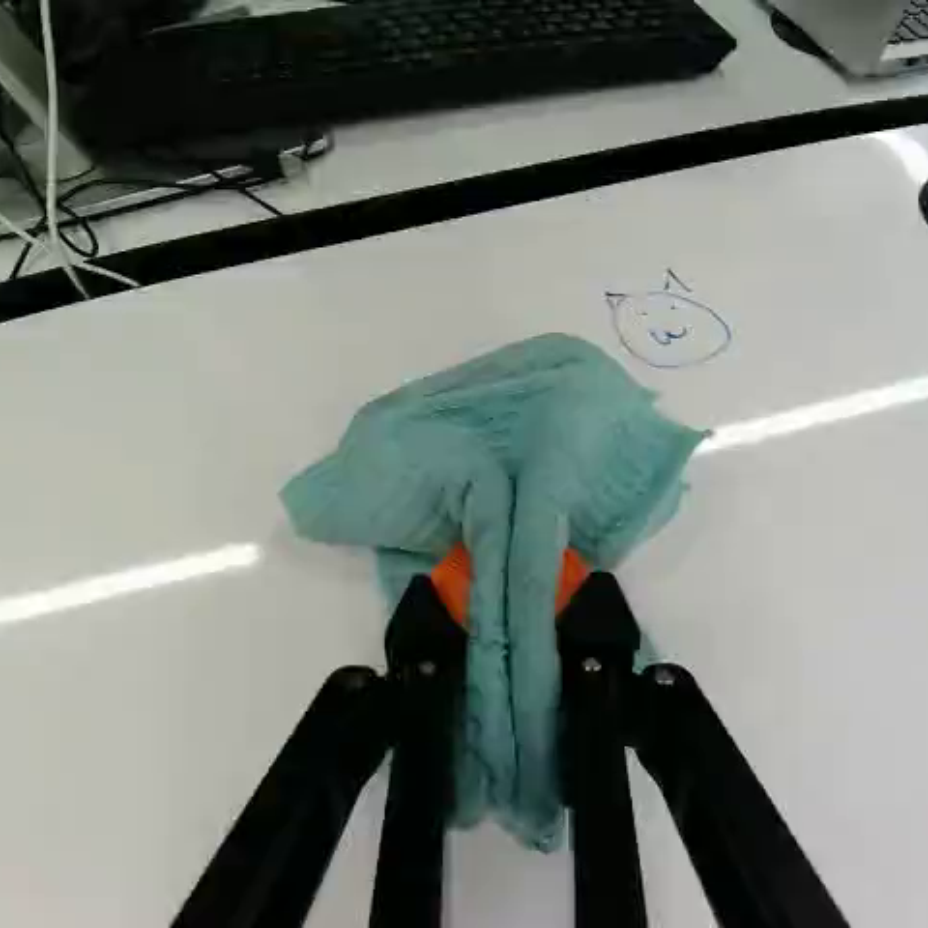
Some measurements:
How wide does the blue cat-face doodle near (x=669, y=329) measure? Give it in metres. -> approx. 0.060 metres
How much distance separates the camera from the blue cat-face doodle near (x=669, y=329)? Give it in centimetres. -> approx. 26.0 centimetres
